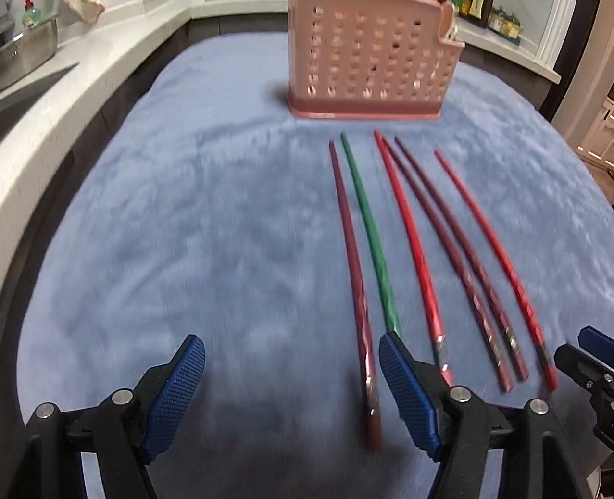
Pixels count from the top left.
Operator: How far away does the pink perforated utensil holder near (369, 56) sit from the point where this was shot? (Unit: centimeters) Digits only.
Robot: 23.2
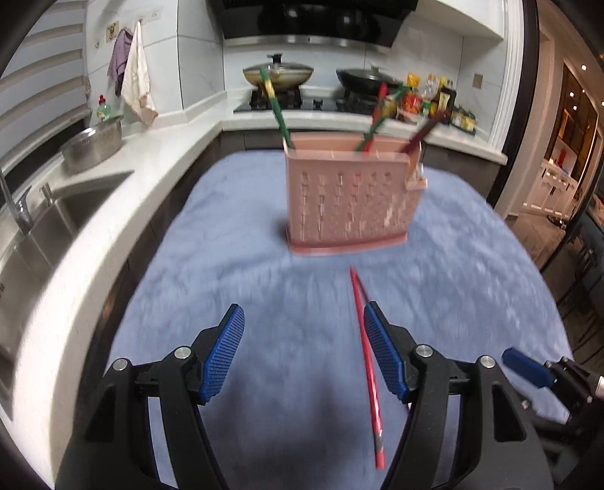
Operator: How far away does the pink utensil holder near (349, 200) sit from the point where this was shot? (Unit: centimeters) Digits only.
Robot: 26.3
